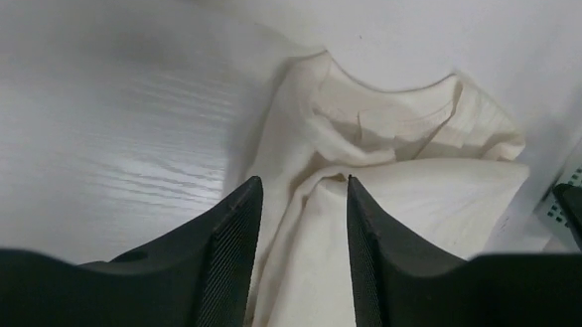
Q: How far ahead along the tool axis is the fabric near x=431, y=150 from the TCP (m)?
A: It's 0.110 m.
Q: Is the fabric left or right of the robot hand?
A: My answer: right.
